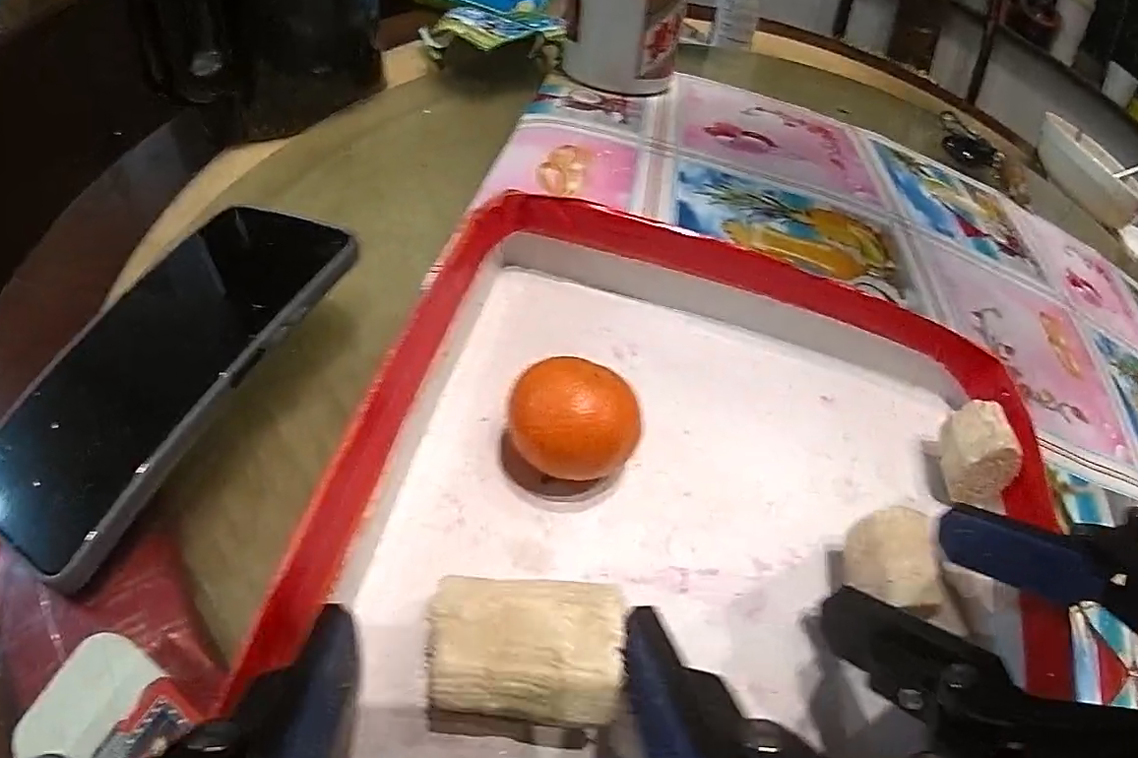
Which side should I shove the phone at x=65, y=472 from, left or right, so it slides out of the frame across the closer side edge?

Right

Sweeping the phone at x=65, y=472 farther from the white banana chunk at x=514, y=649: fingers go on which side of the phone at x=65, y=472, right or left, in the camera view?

Right

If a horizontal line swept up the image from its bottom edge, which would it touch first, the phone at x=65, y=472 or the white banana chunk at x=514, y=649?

The white banana chunk

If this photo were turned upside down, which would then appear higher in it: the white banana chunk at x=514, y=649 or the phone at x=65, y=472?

The white banana chunk

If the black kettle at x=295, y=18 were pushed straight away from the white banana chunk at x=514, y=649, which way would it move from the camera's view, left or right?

Left

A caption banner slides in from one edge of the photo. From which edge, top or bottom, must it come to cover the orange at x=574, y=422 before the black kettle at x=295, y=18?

Bottom

